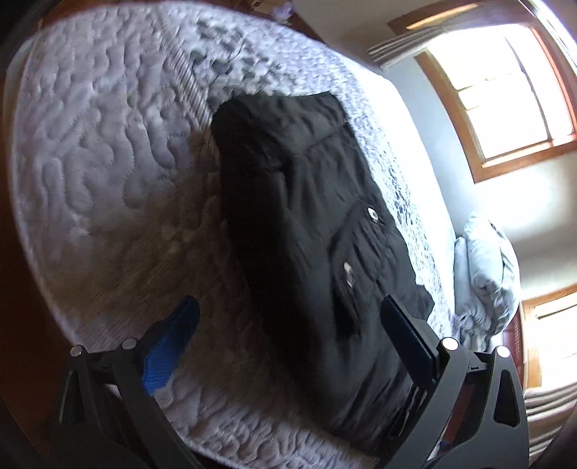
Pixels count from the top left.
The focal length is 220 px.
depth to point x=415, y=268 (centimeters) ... 41.4
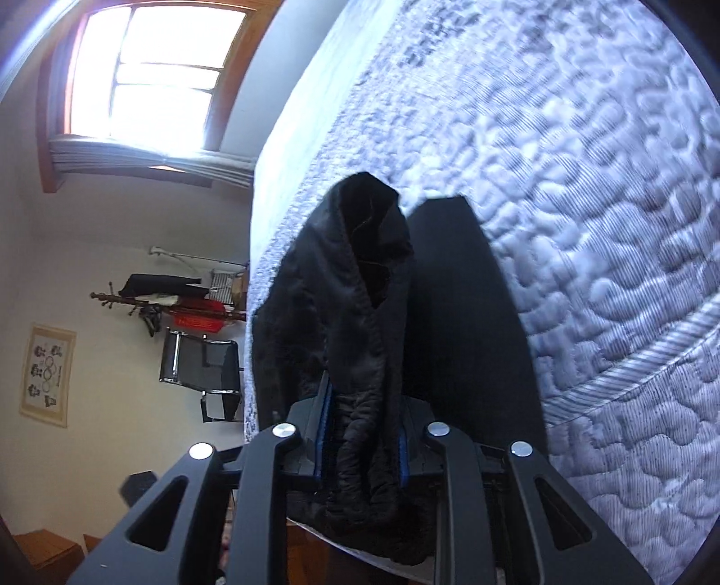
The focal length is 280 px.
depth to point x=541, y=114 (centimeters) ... 12.0
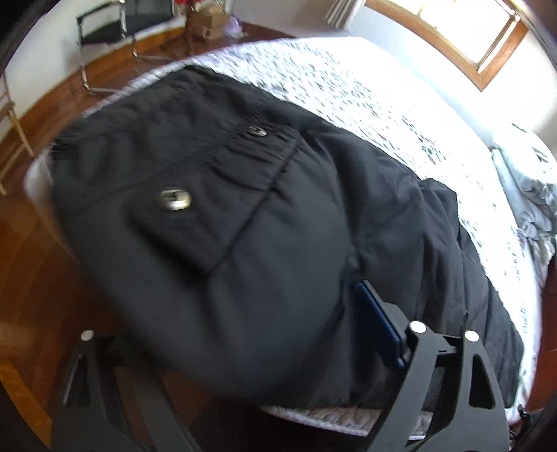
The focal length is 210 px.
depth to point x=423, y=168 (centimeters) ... 28.8
